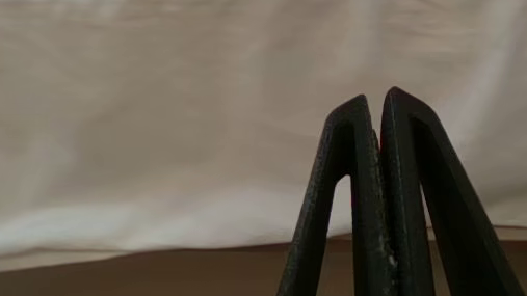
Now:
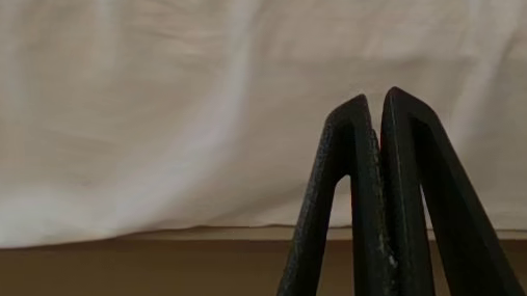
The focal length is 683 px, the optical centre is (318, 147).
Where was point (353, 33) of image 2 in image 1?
out of view
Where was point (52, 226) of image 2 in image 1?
[263, 226]
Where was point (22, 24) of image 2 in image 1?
[277, 20]
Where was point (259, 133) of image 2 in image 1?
[500, 132]
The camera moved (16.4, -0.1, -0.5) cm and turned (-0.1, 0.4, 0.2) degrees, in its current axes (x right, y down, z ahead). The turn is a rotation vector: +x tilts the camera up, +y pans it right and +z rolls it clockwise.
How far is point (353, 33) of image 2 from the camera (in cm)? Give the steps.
In image 1: out of view, so can't triangulate
Depth ≈ 44.3 cm
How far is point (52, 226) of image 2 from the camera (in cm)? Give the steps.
In image 1: (263, 226)
Lens distortion: small
Without the rotation = (263, 226) rotated by (0.1, -0.4, -0.2) degrees = (258, 225)
Shift in x = 258 - 52 = 206 px
Pixels from centre = 258 - 318 = -60 px
Depth = (focal length × move right - pixels from centre × move ahead) / shift = (683 × 16.4 - (-60) × (-0.5)) / 206 = (11201.2 - 30) / 206 = 11171.2 / 206 = 54.2 cm
